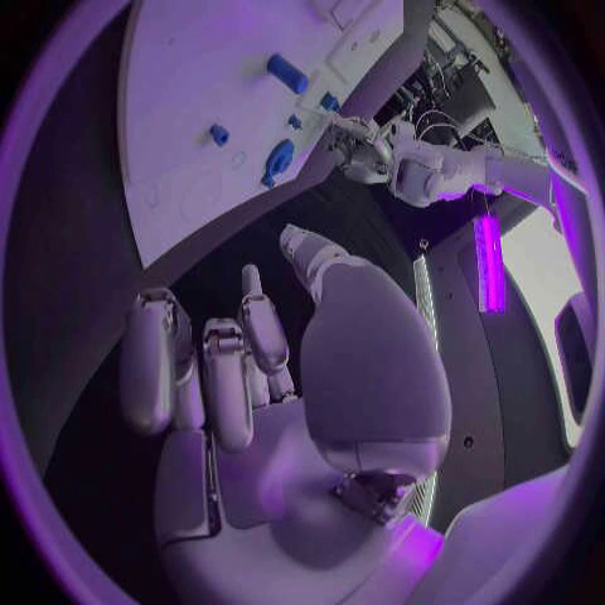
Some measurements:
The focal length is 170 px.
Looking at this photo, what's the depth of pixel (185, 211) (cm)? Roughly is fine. 17 cm
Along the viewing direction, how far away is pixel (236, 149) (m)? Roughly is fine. 0.16 m
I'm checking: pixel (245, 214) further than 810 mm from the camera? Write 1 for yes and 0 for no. 0
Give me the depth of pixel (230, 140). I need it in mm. 145 mm
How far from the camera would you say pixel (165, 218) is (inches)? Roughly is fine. 6 in
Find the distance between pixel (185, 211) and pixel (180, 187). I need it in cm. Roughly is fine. 4 cm
